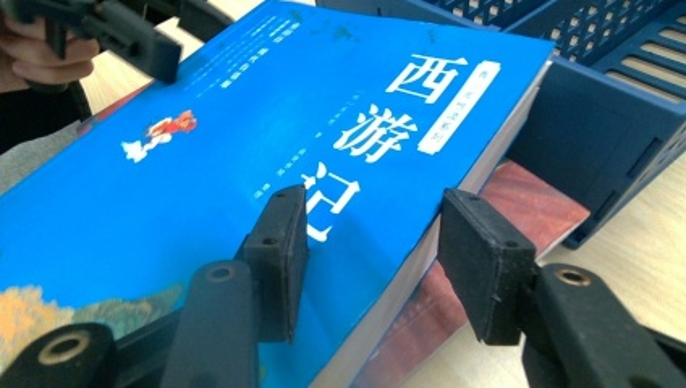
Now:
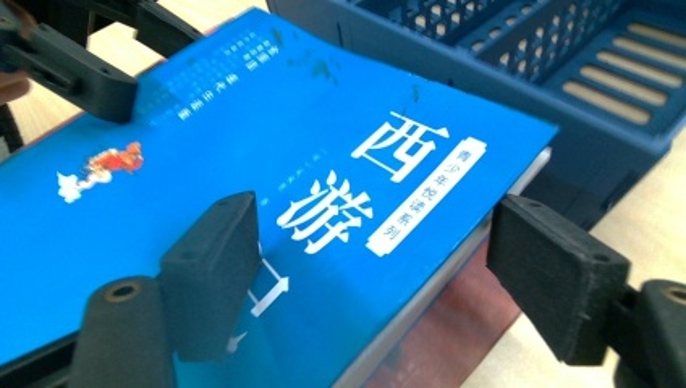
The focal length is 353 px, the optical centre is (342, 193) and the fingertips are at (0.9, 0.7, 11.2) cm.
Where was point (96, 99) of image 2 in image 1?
[149, 59]
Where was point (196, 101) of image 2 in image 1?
[235, 73]
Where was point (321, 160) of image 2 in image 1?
[360, 98]
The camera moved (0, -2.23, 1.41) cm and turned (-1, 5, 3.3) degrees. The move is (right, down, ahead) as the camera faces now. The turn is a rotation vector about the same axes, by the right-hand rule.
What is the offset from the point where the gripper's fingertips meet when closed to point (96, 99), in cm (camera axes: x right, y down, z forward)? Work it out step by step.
Same point in image 1: (149, 59)
Lens distortion: small
Corrected for the turn = (149, 59) rotated by (1, -5, -3.3) degrees = (97, 57)
Disparity in y = 57 − 99 = -42 px
Pixels from centre = 57 − 193 = -136 px
Depth = (focal length × move down − pixels from centre × move ahead) ÷ disparity = (353 × (-2.23) − (-136) × 1.41) ÷ (-42) = (-787.19 − (-191.76)) ÷ (-42) = -595.43 ÷ (-42) = 14.2 cm
Right of the camera = (x − centre x) × depth ÷ focal length = (96 − 342) × 14.2 ÷ 353 = -9.9 cm
Down from the camera = (y − centre y) × depth ÷ focal length = (99 − 193) × 14.2 ÷ 353 = -3.8 cm
From the fingertips = (right, down, depth) − fingertips = (-9.9, -3.8, 14.2) − (0.9, 0.7, 11.2) = (-10.8, -4.5, 3.0) cm
If I closed now, would that point be between the fingertips? no
